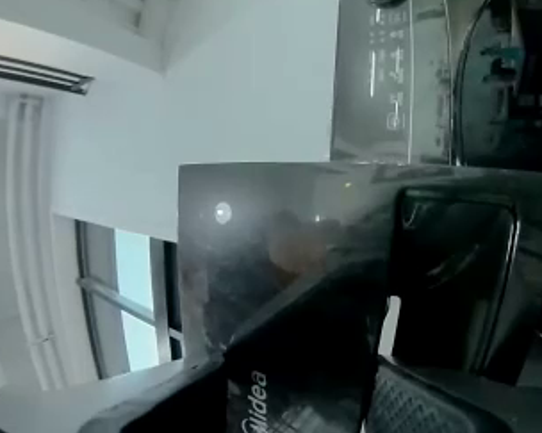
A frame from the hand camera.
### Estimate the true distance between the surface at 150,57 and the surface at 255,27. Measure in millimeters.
Around 785 mm, point to point.

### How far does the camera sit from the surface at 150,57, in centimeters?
Looks like 165.7 cm.

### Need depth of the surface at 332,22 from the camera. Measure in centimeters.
The depth is 116.6 cm.

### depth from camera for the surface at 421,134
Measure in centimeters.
Depth: 24.4 cm.

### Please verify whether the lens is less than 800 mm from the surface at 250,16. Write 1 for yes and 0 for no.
0

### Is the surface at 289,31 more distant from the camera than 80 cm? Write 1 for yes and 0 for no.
1

